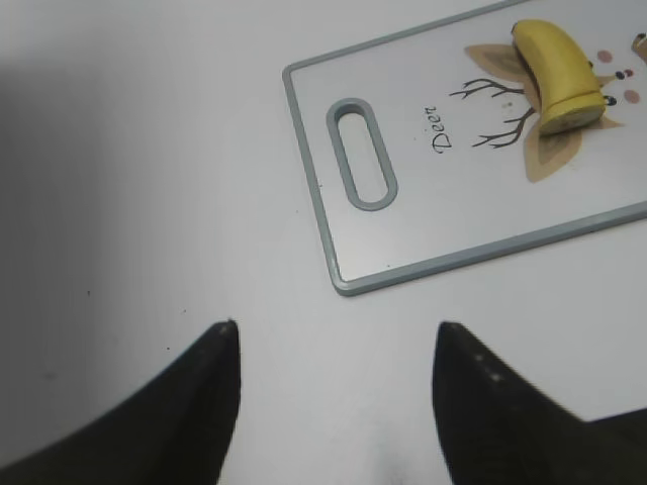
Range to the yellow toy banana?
36.0 centimeters.
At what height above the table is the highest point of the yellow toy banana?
3.7 centimeters.
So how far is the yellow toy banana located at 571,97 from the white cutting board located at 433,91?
10.4 centimeters.
